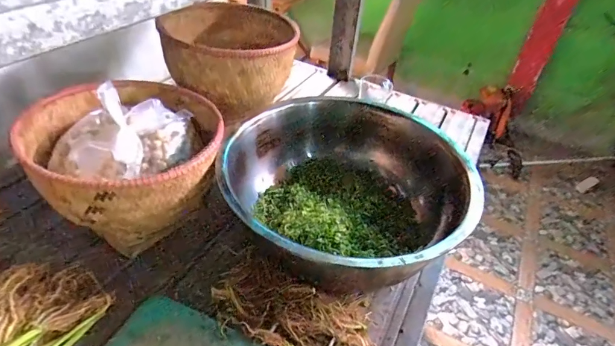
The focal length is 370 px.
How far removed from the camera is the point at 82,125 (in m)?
0.558

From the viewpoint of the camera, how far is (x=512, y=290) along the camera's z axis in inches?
67.31

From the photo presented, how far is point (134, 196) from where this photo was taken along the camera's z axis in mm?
449

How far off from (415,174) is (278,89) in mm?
299

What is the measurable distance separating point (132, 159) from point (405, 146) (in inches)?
17.61

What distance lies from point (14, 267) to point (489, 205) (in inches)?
91.10

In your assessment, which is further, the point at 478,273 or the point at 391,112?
the point at 478,273

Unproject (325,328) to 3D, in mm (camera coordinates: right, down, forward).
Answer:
(23, 200, 476)

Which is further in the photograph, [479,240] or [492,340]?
[479,240]

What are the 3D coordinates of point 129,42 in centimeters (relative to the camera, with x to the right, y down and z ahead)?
(-41.1, -30.2, 85.8)

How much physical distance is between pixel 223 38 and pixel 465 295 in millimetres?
1472

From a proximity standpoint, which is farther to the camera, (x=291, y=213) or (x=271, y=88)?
(x=271, y=88)

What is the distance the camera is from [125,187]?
1.418 feet

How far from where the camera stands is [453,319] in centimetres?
153.0

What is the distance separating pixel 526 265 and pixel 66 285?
6.465 feet

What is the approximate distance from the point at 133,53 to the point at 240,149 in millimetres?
470

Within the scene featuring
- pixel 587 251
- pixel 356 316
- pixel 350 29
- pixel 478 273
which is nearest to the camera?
pixel 356 316

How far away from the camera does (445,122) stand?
0.951 meters

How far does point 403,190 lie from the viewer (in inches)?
25.64

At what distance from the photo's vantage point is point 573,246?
208.4 cm

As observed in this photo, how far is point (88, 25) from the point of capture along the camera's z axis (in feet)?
0.647

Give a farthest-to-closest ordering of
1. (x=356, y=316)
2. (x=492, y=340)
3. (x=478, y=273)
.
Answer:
(x=478, y=273)
(x=492, y=340)
(x=356, y=316)

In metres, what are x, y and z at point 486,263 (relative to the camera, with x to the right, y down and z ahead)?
(0.873, 0.440, 1.809)
